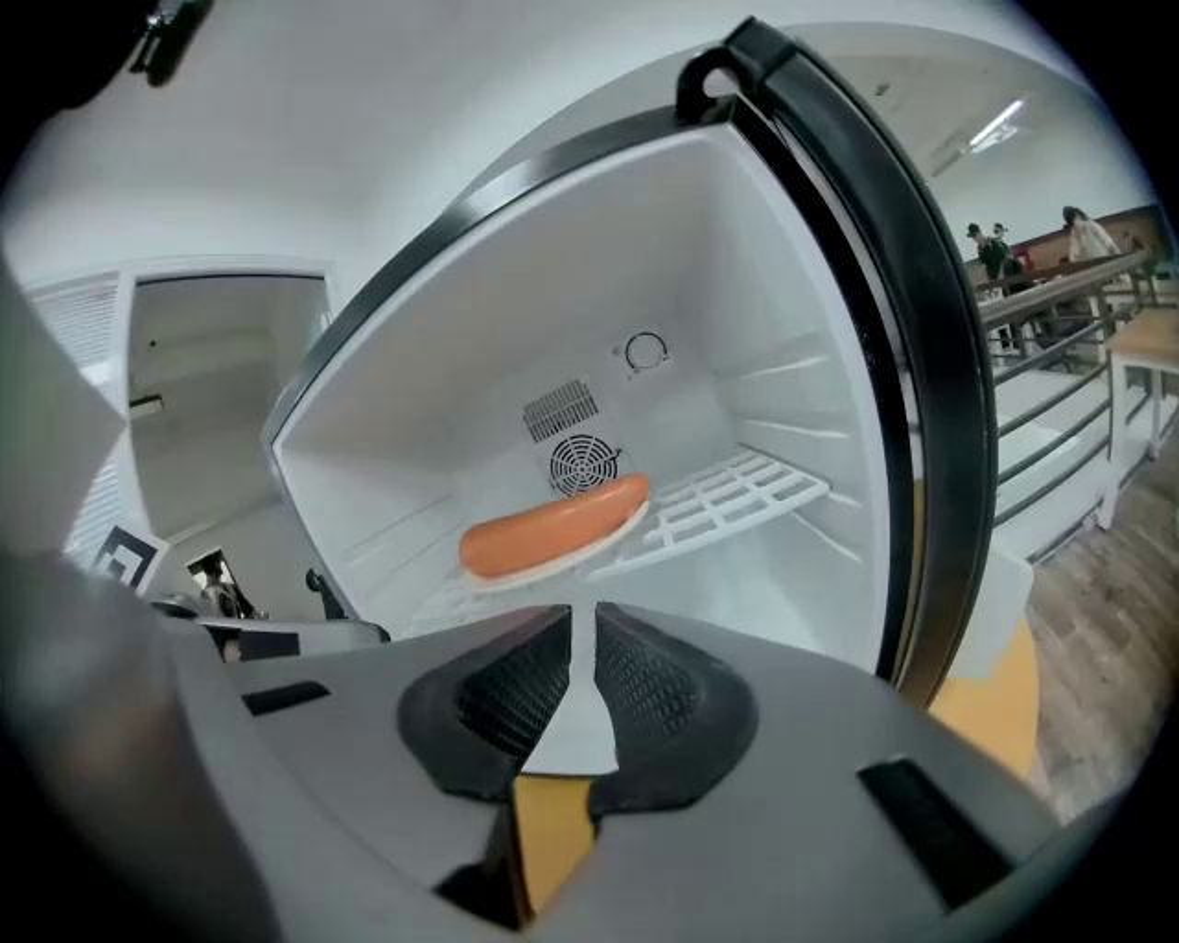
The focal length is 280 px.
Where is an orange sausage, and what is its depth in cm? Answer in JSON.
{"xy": [529, 538], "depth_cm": 21.3}
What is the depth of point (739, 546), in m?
0.324
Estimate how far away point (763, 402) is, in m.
0.189
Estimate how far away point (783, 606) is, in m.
0.277
